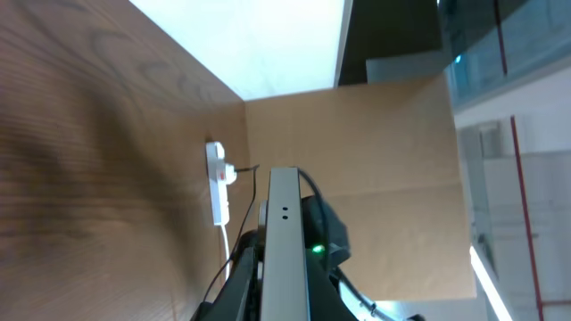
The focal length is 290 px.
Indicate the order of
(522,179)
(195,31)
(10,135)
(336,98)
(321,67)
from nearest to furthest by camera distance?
(10,135), (195,31), (321,67), (336,98), (522,179)

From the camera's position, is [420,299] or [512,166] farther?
[512,166]

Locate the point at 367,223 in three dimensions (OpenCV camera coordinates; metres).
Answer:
(0.290, 0.228, 1.060)

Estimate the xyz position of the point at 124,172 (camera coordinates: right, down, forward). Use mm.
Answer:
(-234, 17, 412)

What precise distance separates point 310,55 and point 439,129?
0.59 meters

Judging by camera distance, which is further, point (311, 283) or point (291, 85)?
point (291, 85)

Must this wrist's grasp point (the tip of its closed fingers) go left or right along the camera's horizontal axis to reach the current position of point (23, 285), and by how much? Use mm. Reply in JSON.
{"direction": "left", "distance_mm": 239}

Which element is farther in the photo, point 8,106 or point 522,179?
point 522,179

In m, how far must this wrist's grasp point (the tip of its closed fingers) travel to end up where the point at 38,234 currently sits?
0.31

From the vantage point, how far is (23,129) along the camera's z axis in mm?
276

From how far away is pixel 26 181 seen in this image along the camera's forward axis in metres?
0.27

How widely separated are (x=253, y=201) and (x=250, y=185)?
2.41 inches

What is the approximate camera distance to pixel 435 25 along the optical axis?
1010 millimetres

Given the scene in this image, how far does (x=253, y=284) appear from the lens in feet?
0.27

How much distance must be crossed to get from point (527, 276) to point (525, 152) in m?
1.20

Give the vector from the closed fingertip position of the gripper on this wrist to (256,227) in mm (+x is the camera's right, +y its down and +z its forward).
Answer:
(-121, 226, 1030)

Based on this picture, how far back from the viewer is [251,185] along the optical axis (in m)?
1.14

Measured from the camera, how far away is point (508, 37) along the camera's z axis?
2552mm

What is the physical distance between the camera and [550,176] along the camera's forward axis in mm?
2600

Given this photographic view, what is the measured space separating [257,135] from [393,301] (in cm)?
79.5

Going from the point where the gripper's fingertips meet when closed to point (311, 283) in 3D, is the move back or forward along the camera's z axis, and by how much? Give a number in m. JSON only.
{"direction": "back", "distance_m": 0.022}

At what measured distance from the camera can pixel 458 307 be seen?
2771mm

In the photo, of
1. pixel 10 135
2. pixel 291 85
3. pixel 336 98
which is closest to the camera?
pixel 10 135

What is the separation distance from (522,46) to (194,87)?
2908mm

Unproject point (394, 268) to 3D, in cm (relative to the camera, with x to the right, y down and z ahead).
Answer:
(38.4, 38.8, 103.6)

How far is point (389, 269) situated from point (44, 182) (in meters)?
1.03

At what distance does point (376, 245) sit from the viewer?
1.05 m
